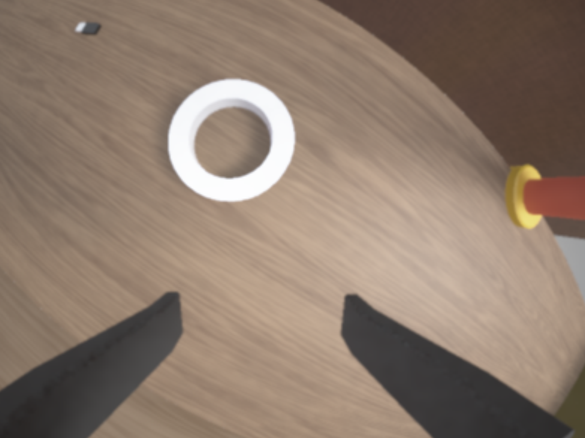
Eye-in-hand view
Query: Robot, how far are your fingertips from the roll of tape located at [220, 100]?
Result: 7.7 inches
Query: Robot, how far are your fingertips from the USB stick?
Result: 14.5 inches
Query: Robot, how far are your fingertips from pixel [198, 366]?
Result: 7.8 inches
